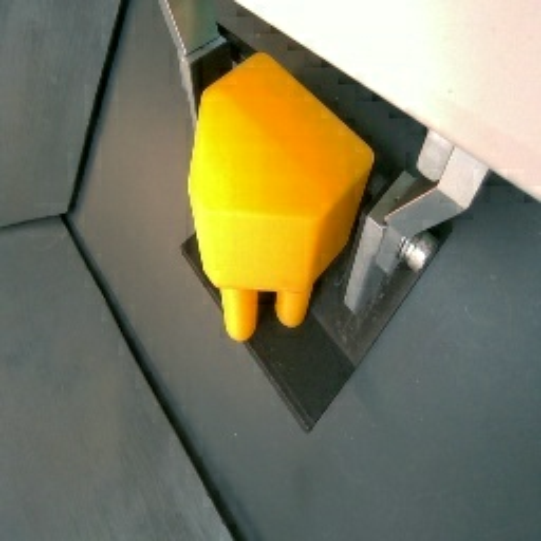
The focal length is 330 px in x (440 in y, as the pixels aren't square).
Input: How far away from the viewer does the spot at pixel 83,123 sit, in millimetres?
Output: 316 mm
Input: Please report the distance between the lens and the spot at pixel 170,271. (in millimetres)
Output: 281 mm
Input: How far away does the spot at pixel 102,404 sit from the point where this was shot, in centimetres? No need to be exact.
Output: 29 cm
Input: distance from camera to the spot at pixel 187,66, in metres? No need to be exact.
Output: 0.13 m
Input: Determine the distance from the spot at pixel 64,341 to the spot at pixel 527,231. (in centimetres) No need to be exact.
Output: 36 cm
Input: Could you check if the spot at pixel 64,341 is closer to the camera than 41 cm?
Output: yep
